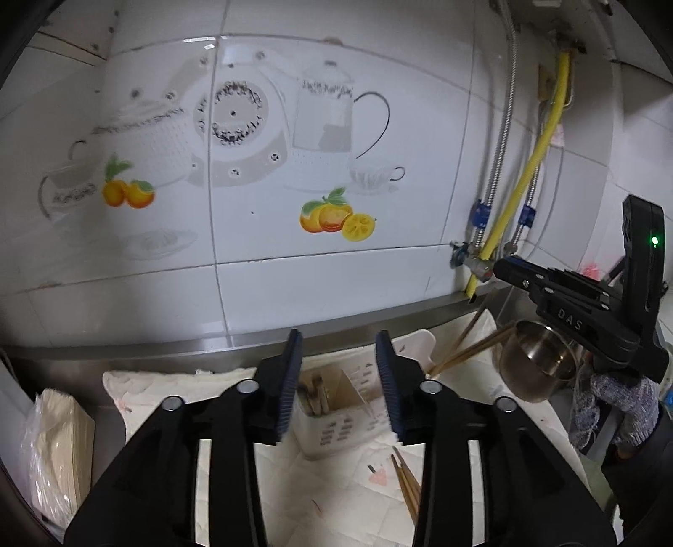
1. distance from camera to the point at (275,349)? (in centimeters)
33.5 cm
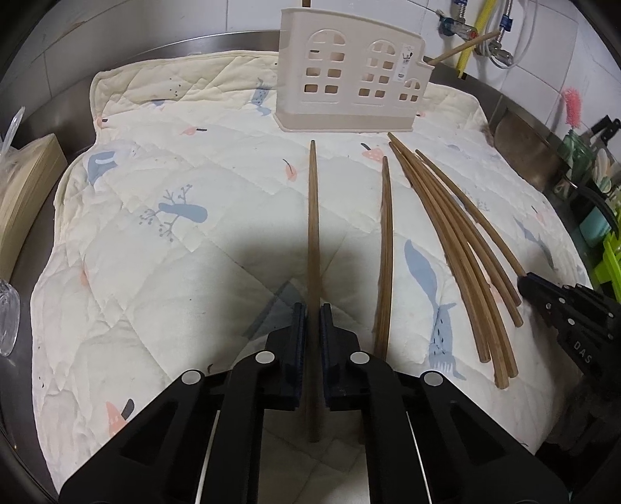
2. distance from camera to the point at (396,306)? (in centimeters)
13.5 cm
